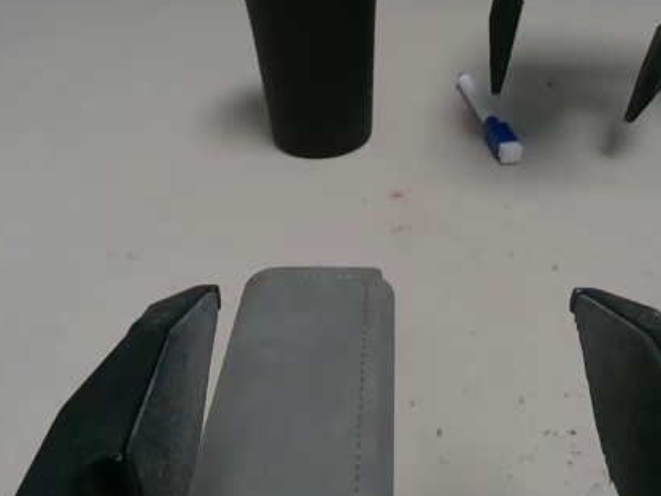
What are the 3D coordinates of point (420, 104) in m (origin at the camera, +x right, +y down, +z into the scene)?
(0.061, -0.098, 0.420)

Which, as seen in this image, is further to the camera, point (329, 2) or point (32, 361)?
point (329, 2)

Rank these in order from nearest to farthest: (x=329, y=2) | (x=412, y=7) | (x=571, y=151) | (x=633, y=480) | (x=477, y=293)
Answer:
1. (x=633, y=480)
2. (x=477, y=293)
3. (x=329, y=2)
4. (x=571, y=151)
5. (x=412, y=7)

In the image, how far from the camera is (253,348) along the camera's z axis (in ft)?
0.711

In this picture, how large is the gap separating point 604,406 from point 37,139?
405 mm

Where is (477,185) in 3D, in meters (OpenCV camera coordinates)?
(0.080, -0.034, 0.335)

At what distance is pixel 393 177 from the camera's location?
34.7 centimetres

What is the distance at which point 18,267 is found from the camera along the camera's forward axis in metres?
0.302

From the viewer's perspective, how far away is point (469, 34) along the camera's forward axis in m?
0.519

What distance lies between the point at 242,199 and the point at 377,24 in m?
0.289

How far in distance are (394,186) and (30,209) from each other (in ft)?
0.662

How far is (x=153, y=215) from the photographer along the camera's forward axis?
331 mm

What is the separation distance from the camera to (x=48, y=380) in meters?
0.244

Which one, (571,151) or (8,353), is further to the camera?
(571,151)

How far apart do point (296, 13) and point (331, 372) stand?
194 millimetres

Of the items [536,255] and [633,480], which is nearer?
[633,480]

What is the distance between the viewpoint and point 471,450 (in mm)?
207

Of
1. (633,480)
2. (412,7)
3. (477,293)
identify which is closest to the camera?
(633,480)

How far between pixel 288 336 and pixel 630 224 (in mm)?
183

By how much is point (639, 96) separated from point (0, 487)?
1.087ft

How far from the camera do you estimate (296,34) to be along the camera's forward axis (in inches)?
12.67

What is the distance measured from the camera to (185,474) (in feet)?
0.322

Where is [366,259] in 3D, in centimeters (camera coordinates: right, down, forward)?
(1.7, 0.5, 29.1)
